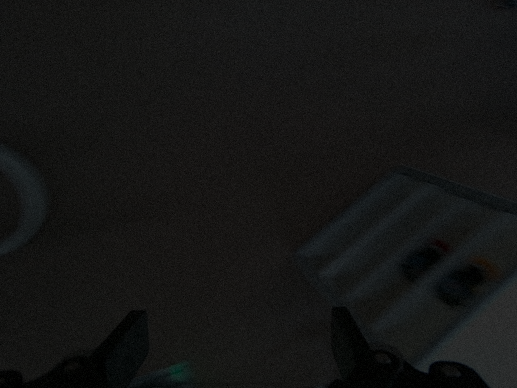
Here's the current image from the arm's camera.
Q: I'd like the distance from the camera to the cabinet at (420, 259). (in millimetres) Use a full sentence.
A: The distance between the lens and the cabinet at (420, 259) is 482 millimetres.
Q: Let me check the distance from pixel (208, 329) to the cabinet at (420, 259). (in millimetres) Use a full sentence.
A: The distance of pixel (208, 329) from the cabinet at (420, 259) is about 403 millimetres.
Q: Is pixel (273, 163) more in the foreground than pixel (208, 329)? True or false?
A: True.
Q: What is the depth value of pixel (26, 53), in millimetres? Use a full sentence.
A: Pixel (26, 53) has a depth from the camera of 357 millimetres.
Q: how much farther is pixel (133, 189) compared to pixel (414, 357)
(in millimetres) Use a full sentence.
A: Relative to the camera, pixel (133, 189) is deeper than pixel (414, 357) by 65 millimetres.
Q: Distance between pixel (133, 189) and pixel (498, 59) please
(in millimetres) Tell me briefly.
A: Straight-line distance, pixel (133, 189) to pixel (498, 59): 722 millimetres.
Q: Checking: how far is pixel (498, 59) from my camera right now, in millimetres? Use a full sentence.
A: The distance between the camera and pixel (498, 59) comes out to 614 millimetres.
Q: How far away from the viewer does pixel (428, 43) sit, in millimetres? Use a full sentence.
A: From the viewpoint of this photo, pixel (428, 43) is 544 millimetres away.
